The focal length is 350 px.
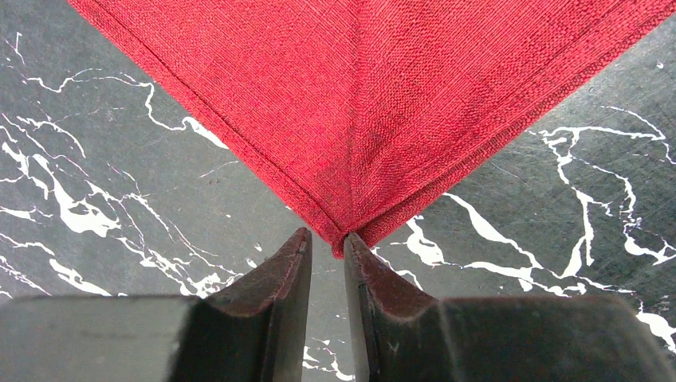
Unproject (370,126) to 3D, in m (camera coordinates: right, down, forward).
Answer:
(0.015, -0.027, 0.137)

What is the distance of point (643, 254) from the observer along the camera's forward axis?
0.14 meters

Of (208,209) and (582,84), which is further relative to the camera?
(208,209)

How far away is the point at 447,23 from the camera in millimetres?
120

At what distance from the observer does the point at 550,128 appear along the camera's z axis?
0.13 metres

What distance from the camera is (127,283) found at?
0.705 ft

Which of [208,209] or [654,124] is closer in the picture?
[654,124]

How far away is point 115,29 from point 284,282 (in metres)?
0.13

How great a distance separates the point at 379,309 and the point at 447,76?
96 millimetres

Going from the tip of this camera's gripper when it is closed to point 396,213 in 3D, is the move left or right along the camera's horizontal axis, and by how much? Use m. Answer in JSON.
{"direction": "right", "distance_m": 0.030}

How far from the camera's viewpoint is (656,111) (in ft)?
0.40

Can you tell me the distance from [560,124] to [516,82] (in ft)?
0.09

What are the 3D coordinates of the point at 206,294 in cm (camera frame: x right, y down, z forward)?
(-7.5, 6.0, 20.5)

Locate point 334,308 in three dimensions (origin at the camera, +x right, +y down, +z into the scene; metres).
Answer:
(0.002, 0.063, 0.189)

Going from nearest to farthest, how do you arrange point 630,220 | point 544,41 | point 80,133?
point 544,41 < point 630,220 < point 80,133

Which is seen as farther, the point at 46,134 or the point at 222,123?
the point at 46,134

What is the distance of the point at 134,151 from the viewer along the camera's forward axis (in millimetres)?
174

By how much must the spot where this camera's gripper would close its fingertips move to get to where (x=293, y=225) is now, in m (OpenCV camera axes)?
(-0.017, -0.002, 0.024)

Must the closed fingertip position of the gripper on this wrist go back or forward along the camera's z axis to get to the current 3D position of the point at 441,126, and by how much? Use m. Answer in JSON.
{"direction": "back", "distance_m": 0.018}

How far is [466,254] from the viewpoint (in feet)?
0.53

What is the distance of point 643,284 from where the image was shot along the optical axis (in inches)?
5.89

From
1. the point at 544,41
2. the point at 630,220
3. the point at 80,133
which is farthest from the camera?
the point at 80,133

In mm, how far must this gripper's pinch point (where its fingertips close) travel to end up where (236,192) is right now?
54

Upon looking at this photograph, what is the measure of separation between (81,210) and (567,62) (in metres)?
0.24

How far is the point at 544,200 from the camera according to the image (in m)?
0.14

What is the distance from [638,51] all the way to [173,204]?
0.683 ft

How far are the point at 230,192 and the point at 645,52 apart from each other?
17.4 cm
